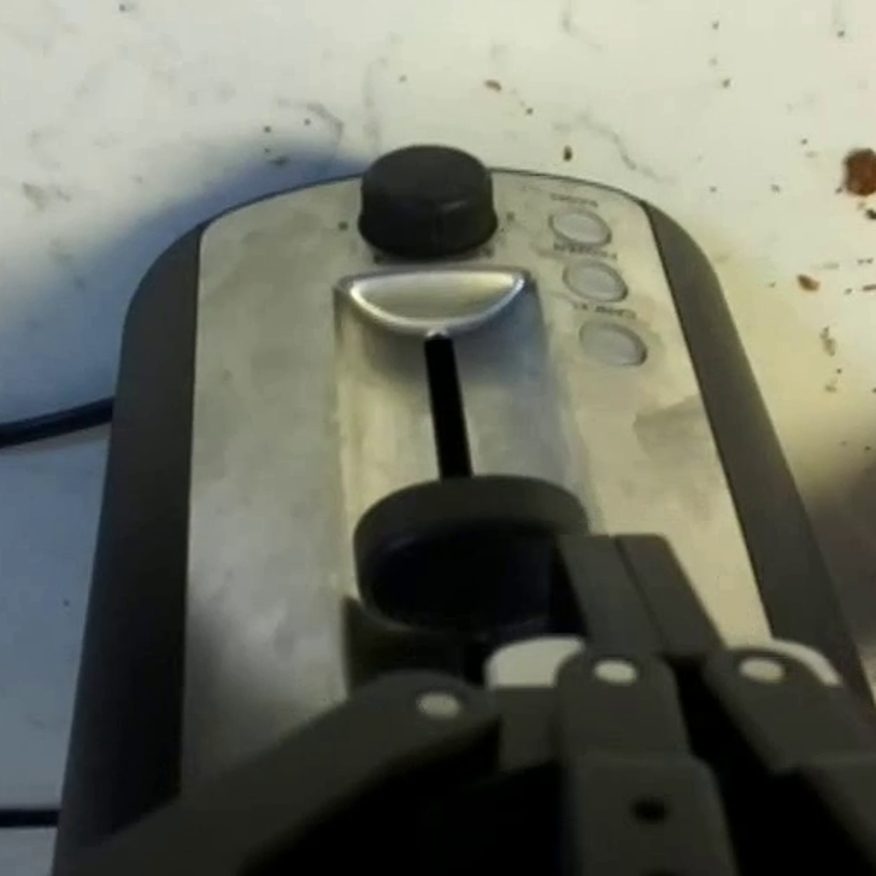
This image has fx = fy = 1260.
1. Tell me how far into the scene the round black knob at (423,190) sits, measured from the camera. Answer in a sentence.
Looking through the camera, the round black knob at (423,190) is about 254 mm away.
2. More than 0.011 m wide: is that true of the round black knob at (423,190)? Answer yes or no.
yes
